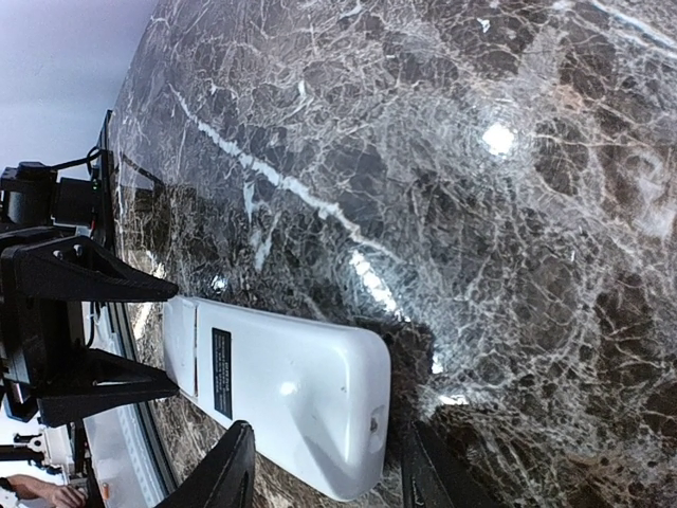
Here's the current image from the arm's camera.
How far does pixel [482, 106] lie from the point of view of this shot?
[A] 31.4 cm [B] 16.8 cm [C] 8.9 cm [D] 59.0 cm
C
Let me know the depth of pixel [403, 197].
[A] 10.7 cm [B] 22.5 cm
A
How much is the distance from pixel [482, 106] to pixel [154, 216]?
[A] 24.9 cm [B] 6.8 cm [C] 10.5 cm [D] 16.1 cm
A
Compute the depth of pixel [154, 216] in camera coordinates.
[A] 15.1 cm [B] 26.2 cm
B
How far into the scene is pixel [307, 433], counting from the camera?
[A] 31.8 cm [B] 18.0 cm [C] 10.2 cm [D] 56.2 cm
C
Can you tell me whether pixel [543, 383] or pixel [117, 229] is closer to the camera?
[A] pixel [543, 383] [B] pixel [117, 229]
A
